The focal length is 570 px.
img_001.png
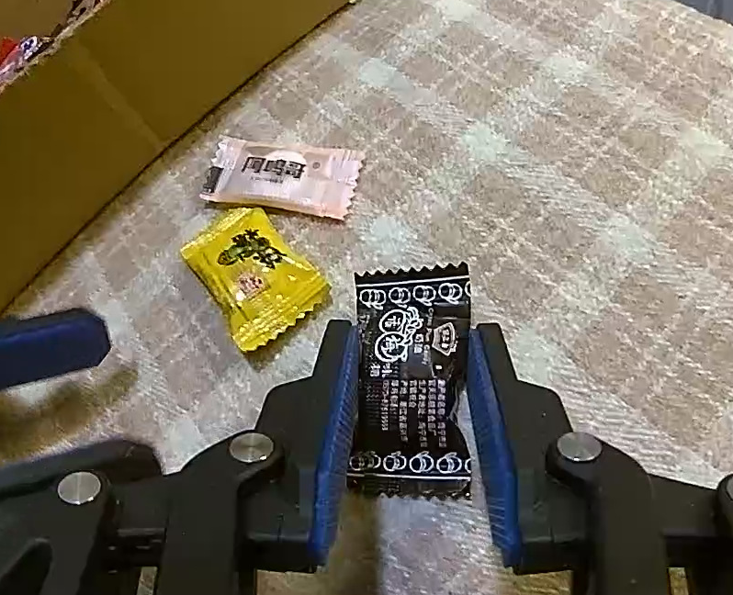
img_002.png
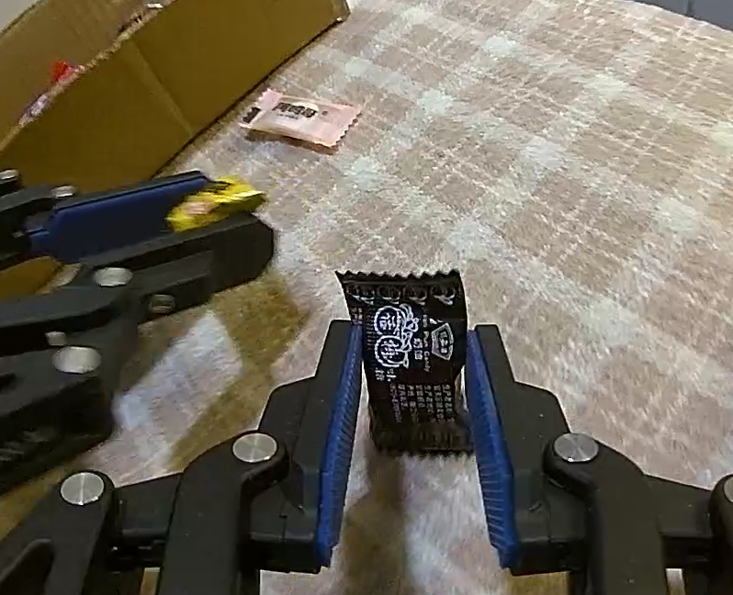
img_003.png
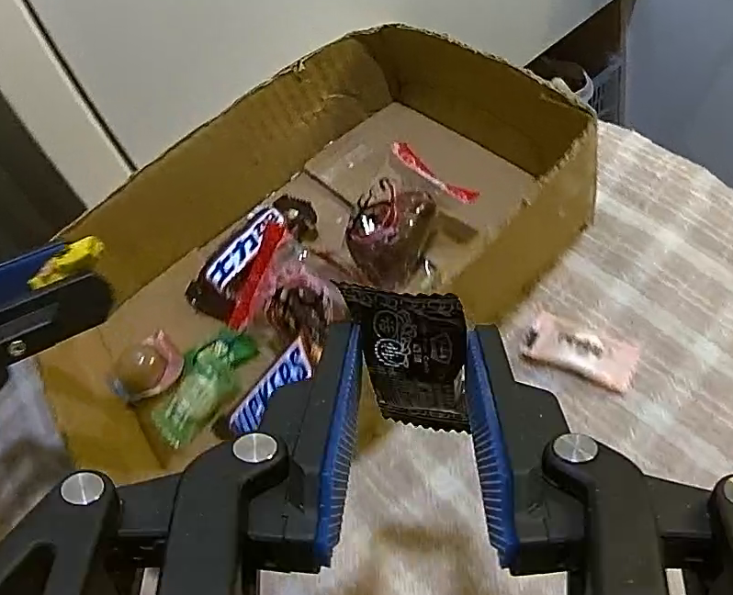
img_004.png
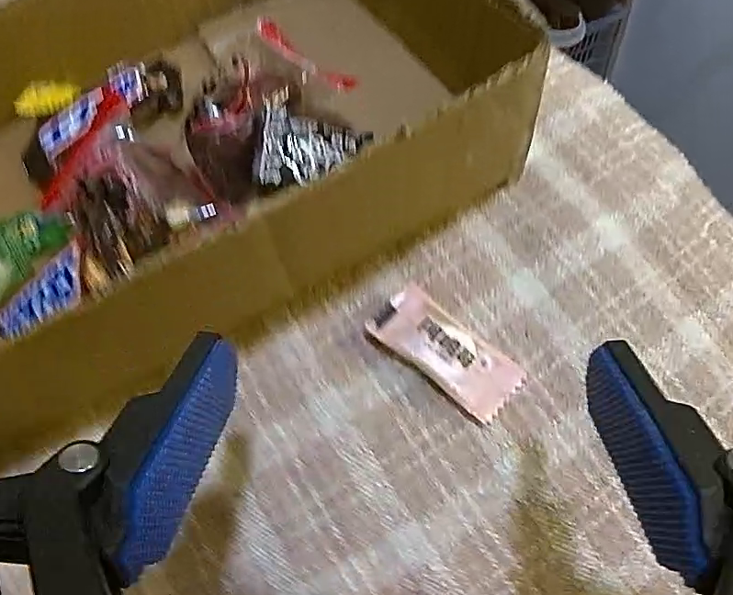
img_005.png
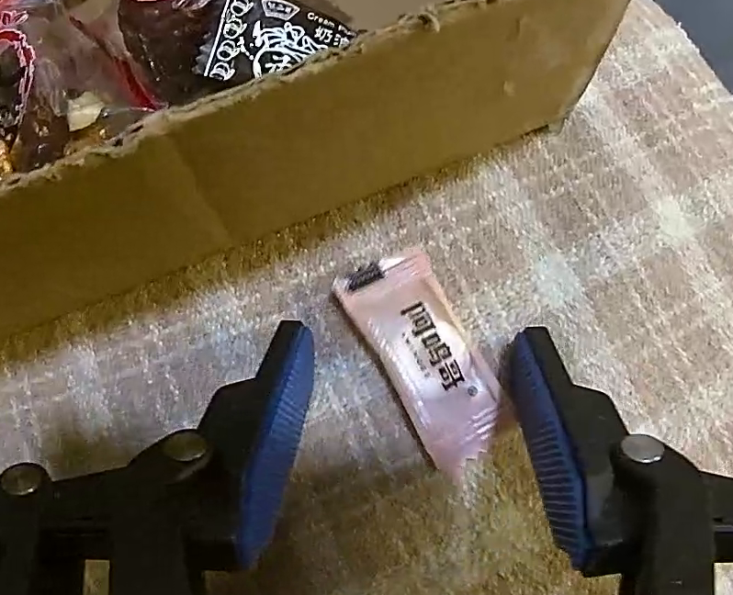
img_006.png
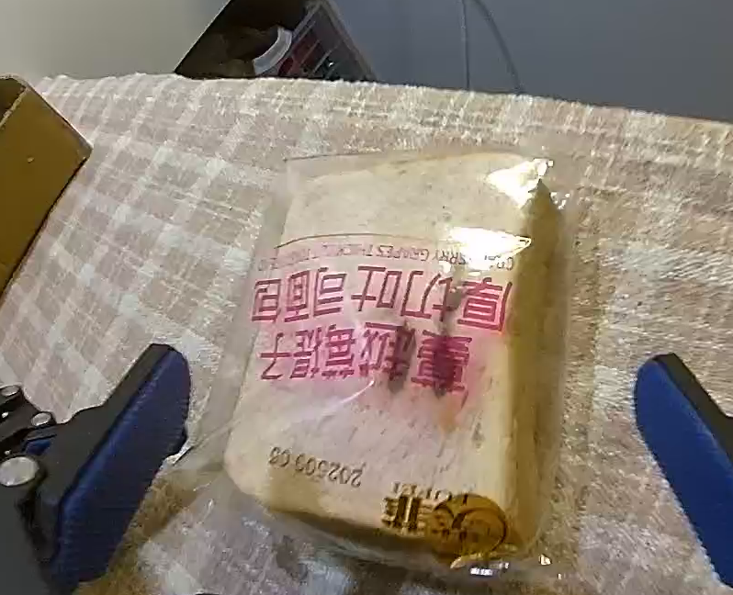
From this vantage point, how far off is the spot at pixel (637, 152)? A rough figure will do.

Roughly 0.16 m

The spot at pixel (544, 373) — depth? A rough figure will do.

Roughly 0.14 m

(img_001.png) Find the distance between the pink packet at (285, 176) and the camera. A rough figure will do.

Roughly 0.16 m

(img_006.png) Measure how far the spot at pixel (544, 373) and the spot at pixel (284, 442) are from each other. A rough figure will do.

Roughly 0.07 m

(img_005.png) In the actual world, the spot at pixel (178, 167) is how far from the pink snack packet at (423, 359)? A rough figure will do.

Roughly 0.07 m

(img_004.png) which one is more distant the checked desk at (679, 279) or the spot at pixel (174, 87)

The spot at pixel (174, 87)

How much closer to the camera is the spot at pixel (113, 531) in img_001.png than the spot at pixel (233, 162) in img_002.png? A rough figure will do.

0.15 m

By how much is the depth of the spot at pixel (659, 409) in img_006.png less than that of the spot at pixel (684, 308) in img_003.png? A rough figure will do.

0.13 m

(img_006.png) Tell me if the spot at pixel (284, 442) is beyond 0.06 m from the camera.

Yes

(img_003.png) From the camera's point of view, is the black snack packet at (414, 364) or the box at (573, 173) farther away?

The box

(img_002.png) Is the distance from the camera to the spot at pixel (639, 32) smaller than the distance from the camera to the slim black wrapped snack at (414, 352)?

No

